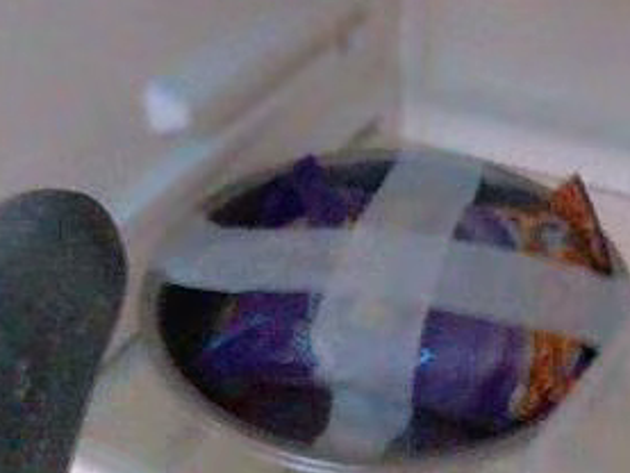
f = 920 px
### I want to know how far the taped bowl at column 385, row 296 is from the camera.
28.5cm

### how far away is the spot at column 192, row 353 from the camera in this shot
29.8cm

### How much distance separates the camera from the spot at column 278, row 435?
26.8cm

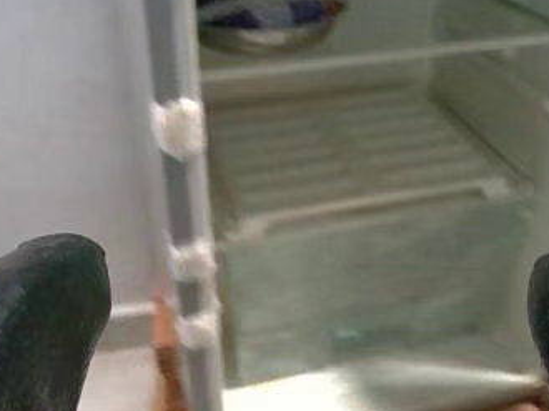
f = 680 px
### I want to know how far the spot at column 27, row 2 is from the camera.
85.0cm

### how far away is the packet at column 263, row 14 from the camera in this shot
61.5cm

### How much distance separates the camera from the spot at column 188, row 103?
49.1cm

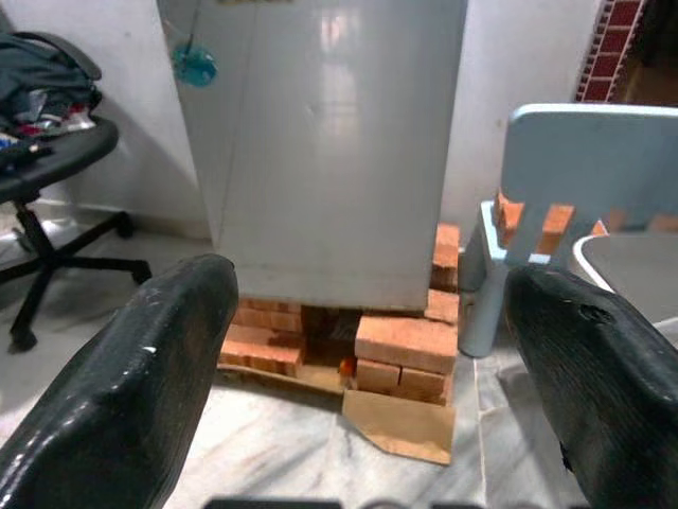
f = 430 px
### I want to know how far the spot at column 274, row 259 is from the camera.
88.8cm

### how far away is the spot at column 604, row 221 from the camera in this shot
81.3cm

### How much distance separates the camera from the spot at column 253, row 459?
87.2cm

